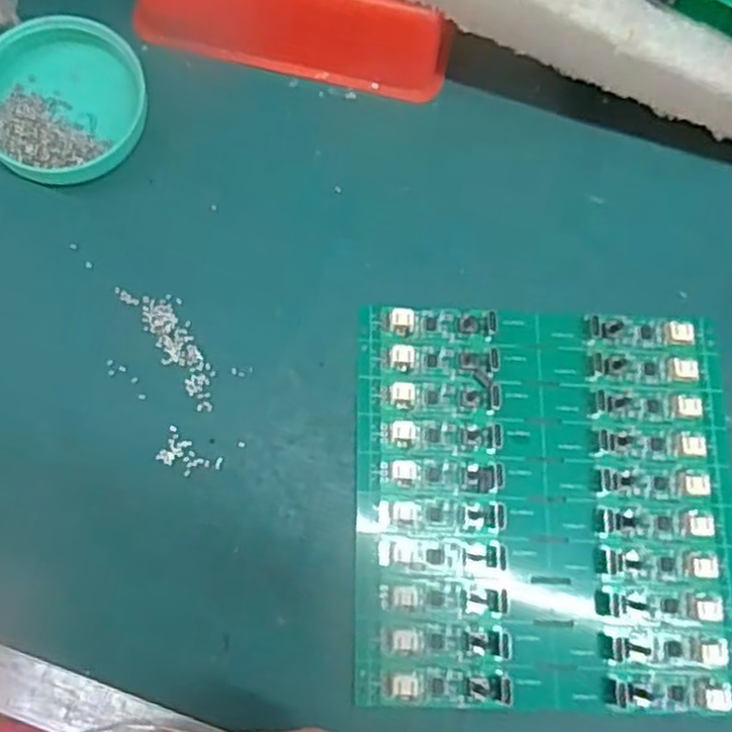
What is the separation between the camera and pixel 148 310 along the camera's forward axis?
0.273 metres

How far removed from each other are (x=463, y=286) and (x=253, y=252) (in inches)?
3.20

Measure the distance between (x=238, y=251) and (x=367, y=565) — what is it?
12.5cm

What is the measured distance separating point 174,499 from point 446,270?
0.437ft

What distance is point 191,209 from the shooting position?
0.942 feet

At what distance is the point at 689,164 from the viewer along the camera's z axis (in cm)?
32.1

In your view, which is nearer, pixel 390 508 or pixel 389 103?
pixel 390 508

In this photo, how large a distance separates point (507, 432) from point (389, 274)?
0.073 m

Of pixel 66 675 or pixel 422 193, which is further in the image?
pixel 422 193

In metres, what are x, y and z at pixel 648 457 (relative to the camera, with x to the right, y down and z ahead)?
(0.100, 0.033, 0.287)

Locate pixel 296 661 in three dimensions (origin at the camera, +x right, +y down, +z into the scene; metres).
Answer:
(-0.024, 0.099, 0.254)

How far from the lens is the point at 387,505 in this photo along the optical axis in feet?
0.882

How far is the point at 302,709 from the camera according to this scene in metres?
0.250

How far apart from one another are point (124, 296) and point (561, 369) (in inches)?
6.49

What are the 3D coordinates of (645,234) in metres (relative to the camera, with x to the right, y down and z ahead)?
(0.109, -0.052, 0.314)

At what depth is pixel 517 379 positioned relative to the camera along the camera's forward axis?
0.287m

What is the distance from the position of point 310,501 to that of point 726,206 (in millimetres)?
203

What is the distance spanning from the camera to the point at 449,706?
257 mm

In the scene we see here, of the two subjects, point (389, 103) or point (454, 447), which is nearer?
point (454, 447)

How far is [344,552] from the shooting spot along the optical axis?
0.264 metres

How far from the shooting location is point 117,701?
24.2cm
